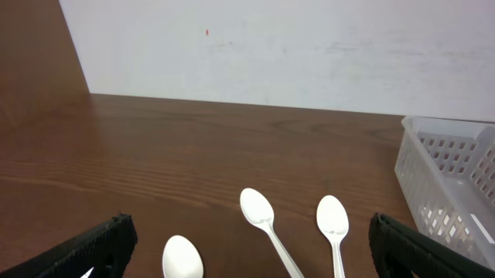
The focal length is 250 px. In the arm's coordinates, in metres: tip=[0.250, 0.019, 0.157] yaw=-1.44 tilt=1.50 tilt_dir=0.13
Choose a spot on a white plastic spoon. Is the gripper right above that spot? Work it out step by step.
White plastic spoon: at (257, 208)
Spot straight below the gripper: below the image
Error right in the image ~ 0.014 m
Error up in the image ~ 0.164 m
Image right, in the arm's axes = (cos(yaw), sin(yaw)) = (cos(-1.44), sin(-1.44)) = (0.130, -0.991)
Image up, in the arm's axes = (-sin(yaw), cos(yaw)) = (0.991, 0.130)
Move = error right * image right + error up * image up = 0.014 * (0.130, -0.991) + 0.164 * (0.991, 0.130) = (0.164, 0.007) m
Goal = tip + move = (0.250, 0.019) + (0.164, 0.007) = (0.414, 0.026) m
Distance to move = sqrt(0.164**2 + 0.007**2) = 0.164 m
Lined up (within 0.02 m)? 0.164 >= 0.02, so no
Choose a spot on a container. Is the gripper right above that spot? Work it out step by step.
Container: at (445, 159)
Spot straight below the gripper: below the image
Error right in the image ~ 0.278 m
Error up in the image ~ 0.221 m
Image right, in the arm's axes = (cos(yaw), sin(yaw)) = (cos(-1.44), sin(-1.44)) = (0.130, -0.991)
Image up, in the arm's axes = (-sin(yaw), cos(yaw)) = (0.991, 0.130)
Move = error right * image right + error up * image up = 0.278 * (0.130, -0.991) + 0.221 * (0.991, 0.130) = (0.255, -0.247) m
Goal = tip + move = (0.250, 0.019) + (0.255, -0.247) = (0.505, -0.228) m
Distance to move = sqrt(0.255**2 + (-0.247)**2) = 0.355 m
Lined up (within 0.02 m)? 0.355 >= 0.02, so no
